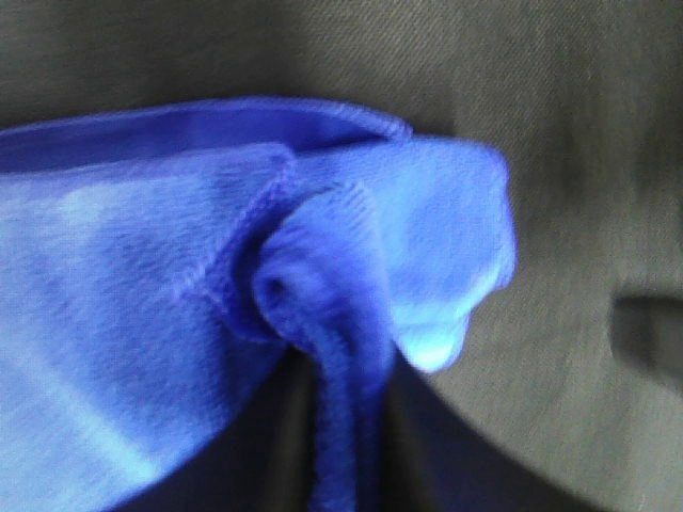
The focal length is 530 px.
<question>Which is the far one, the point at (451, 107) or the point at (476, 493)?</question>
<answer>the point at (451, 107)</answer>
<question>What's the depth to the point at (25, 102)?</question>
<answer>143 mm</answer>
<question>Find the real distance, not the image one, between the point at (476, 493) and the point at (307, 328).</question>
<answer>52 mm</answer>
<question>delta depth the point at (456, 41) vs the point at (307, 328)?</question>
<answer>84 mm</answer>
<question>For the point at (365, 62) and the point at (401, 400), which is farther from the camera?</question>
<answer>the point at (365, 62)</answer>
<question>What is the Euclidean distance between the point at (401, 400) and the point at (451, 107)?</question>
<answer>135 mm</answer>
